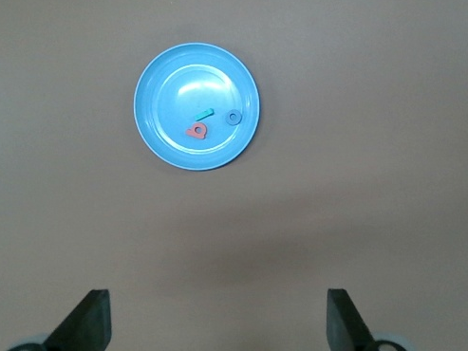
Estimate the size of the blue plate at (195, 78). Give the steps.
Physical size ≈ 20.0 cm
Edge pixels: (151, 61), (241, 151)
Apparent size = √((241 − 151)² + (151 − 61)²) = 127 px
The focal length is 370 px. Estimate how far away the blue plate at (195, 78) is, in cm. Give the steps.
Depth = focal length × physical size / apparent size = 370 × 20.0 / 127 = 58.3 cm
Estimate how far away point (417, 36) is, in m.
0.569
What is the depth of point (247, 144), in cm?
58.1
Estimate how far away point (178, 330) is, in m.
0.647
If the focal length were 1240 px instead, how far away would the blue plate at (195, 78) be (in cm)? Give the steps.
Depth = focal length × physical size / apparent size = 1240 × 20.0 / 127 = 195.3 cm
